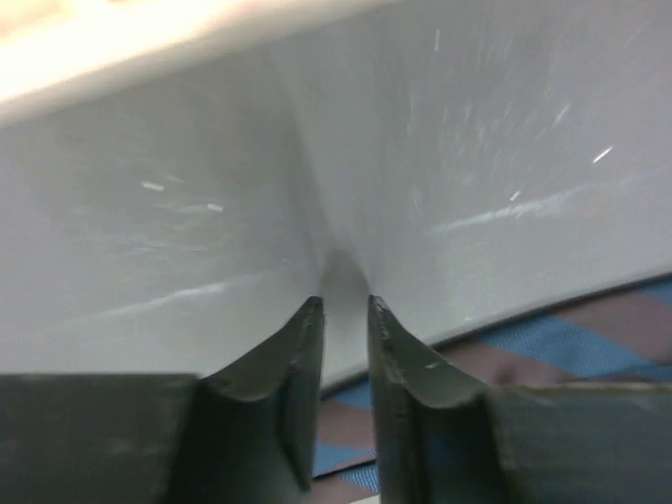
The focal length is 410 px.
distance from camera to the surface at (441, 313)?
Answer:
0.158 m.
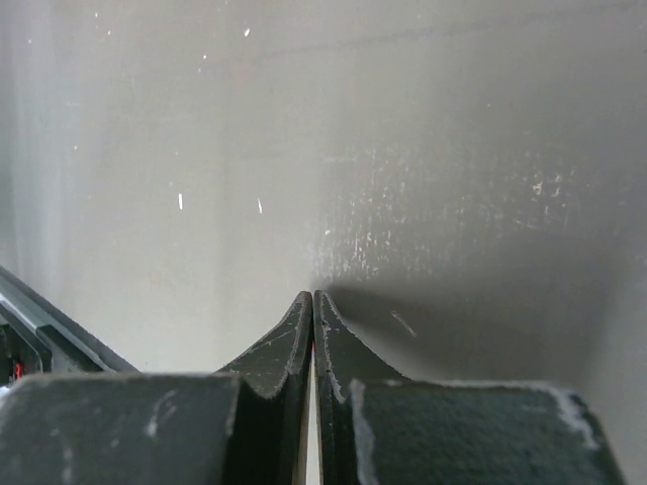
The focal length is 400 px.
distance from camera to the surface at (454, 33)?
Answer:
0.110 m.
